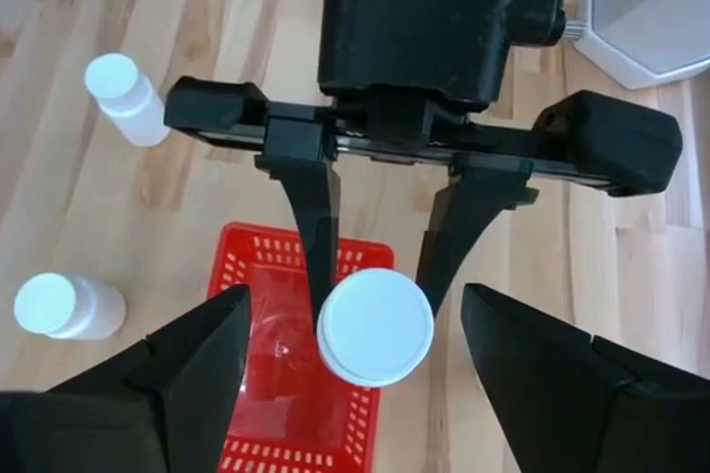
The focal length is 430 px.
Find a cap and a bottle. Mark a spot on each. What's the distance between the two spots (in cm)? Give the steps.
Cap: pixel (376, 315), depth ≈ 13.6 cm
Bottle: pixel (122, 91), depth ≈ 29.0 cm
Gap across the image ≈ 19.7 cm
Depth gap = 29.0 - 13.6 = 15.4 cm
Straight-line distance = √(gap across the image² + depth gap²) = √(19.7² + 15.4²) = 25.0 cm
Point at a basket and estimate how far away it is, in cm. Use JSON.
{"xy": [304, 418], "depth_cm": 30.0}
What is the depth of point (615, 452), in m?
0.060
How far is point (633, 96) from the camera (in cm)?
38.2
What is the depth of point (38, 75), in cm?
36.6
